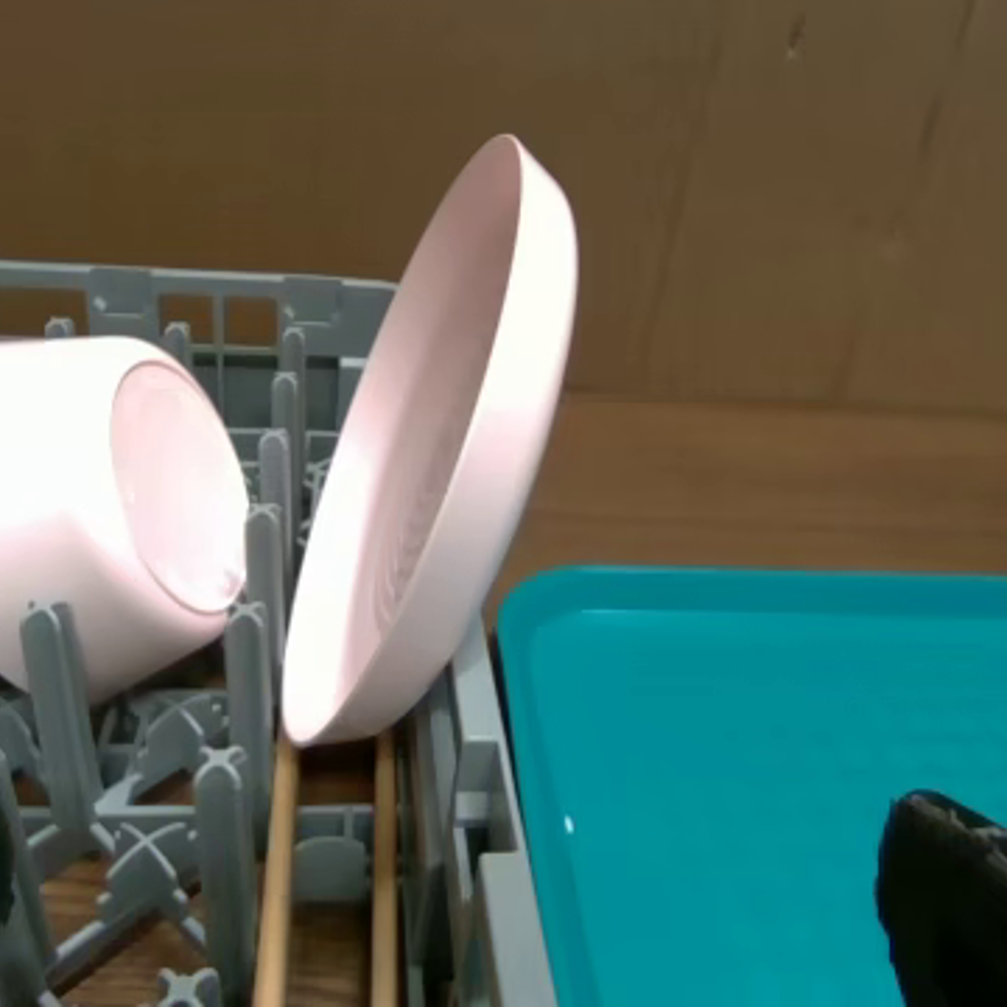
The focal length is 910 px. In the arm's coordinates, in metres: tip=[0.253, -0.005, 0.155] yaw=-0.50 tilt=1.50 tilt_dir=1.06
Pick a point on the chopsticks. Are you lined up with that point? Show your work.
Chopsticks: pixel (275, 868)
Going straight down, the gripper lands: below the image
Offset right in the image ~ -0.033 m
Offset up in the image ~ 0.096 m
Image right, in the arm's axes = (cos(yaw), sin(yaw)) = (cos(-0.50), sin(-0.50)) = (0.878, -0.479)
Image up, in the arm's axes = (-sin(yaw), cos(yaw)) = (0.479, 0.878)
Move = offset right * image right + offset up * image up = -0.033 * (0.878, -0.479) + 0.096 * (0.479, 0.878) = (0.017, 0.100) m
Goal = tip + move = (0.253, -0.005) + (0.017, 0.100) = (0.270, 0.095) m
Length of the move = sqrt(0.017**2 + 0.100**2) = 0.101 m
Lined up (within 0.02 m)? 0.101 >= 0.02, so no
